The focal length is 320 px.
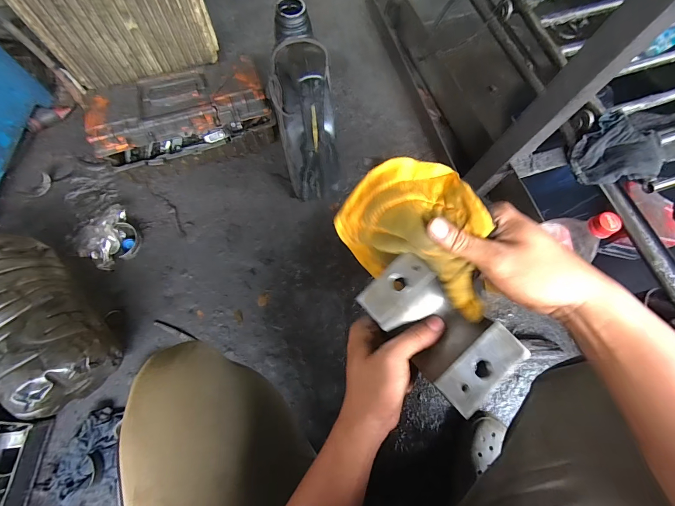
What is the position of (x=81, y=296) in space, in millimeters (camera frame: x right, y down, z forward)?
(-498, 84, 619)

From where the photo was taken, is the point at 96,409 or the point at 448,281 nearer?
the point at 448,281

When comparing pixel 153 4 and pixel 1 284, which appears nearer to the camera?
pixel 1 284

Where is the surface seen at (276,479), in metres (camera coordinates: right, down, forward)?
(-0.061, 0.229, 0.322)

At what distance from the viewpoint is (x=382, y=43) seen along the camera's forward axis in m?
0.931

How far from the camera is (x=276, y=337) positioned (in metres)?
0.669

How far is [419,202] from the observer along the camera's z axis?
0.896 ft

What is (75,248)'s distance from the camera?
0.716 meters

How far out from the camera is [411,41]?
2.827 feet

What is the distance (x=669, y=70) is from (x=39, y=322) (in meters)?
1.513

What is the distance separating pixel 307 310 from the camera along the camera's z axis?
0.688 metres

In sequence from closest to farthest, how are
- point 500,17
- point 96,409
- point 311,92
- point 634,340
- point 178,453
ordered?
point 634,340, point 178,453, point 311,92, point 96,409, point 500,17

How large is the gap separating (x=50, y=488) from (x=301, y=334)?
0.497m

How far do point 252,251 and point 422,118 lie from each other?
0.558 meters

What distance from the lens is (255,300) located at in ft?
2.261

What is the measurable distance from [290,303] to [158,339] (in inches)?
10.85

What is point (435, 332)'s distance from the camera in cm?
28.2

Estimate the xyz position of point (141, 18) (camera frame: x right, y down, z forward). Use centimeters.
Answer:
(-41.1, -49.4, 67.0)

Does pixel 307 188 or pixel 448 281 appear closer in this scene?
pixel 448 281

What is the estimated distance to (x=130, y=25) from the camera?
67.4 cm

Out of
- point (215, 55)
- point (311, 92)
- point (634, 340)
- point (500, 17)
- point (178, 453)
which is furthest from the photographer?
point (215, 55)

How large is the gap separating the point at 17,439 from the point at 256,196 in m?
0.641

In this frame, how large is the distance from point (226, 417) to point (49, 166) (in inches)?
34.15
